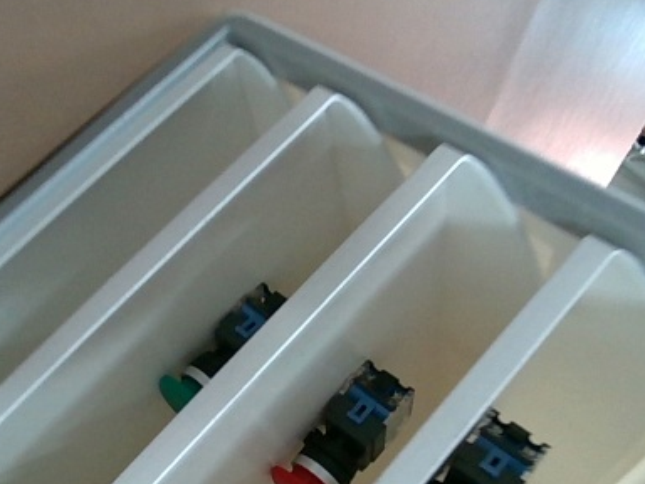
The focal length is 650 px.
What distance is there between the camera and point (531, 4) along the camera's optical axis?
622 millimetres

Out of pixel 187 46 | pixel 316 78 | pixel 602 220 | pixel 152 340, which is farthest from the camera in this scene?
pixel 187 46

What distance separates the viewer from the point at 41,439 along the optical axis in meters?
0.25

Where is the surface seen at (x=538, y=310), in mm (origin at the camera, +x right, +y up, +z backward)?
(76, -24, -234)

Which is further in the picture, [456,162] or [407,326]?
[407,326]

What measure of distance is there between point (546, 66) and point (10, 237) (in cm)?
62.6

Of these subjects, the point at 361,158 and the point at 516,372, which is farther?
the point at 361,158

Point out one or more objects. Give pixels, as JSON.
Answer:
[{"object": "green cap", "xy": [178, 392]}]

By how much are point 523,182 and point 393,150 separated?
0.201ft

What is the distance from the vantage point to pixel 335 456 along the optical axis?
0.996 ft

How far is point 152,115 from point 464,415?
197 millimetres

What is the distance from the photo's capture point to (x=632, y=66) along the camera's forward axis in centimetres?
101.0

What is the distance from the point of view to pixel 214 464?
0.25 metres

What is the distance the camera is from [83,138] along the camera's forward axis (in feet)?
0.99

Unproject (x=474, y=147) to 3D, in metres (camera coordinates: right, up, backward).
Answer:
(0.060, 0.037, -0.268)

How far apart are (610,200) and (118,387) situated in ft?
0.70

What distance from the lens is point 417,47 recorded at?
51.1 centimetres

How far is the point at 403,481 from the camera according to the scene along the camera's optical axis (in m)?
0.20
